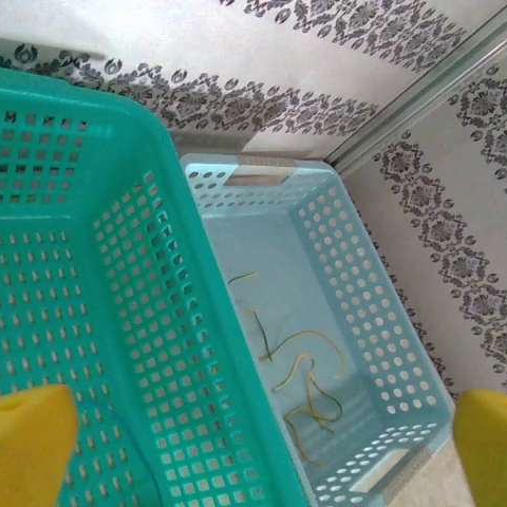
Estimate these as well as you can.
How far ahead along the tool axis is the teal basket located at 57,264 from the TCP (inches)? Around 8.0 in.
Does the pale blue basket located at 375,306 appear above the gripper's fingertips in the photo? Yes.
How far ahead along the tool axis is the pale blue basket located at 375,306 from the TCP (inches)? Around 11.9 in.
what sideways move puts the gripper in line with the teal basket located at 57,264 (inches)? Left: 6.0 in.
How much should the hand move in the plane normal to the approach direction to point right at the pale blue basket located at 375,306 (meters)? Right: 0.117 m; down: 0.168 m.
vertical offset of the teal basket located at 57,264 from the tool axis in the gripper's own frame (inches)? Down: 2.7 in.
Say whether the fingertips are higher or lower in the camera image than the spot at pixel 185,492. Higher.
